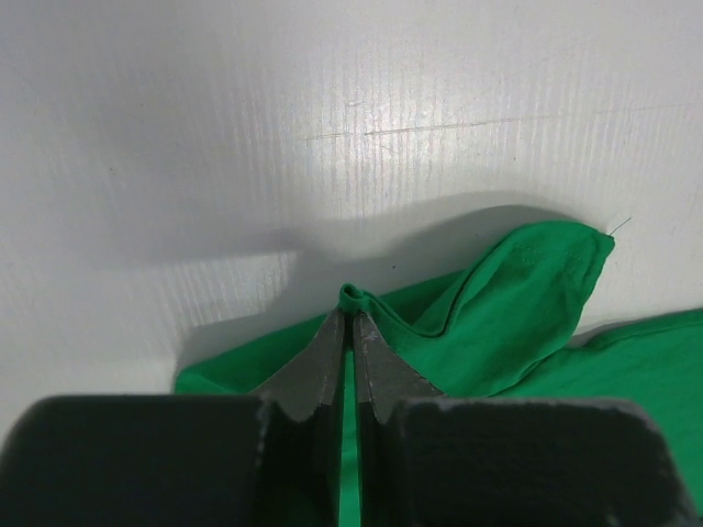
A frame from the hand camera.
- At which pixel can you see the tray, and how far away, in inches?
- I can't tell, because I don't see any tray.
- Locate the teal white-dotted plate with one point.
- No teal white-dotted plate in view, so I can't say.
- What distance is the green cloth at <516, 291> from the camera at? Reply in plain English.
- From the viewpoint of this photo, the green cloth at <516, 291> is 7.7 in away.
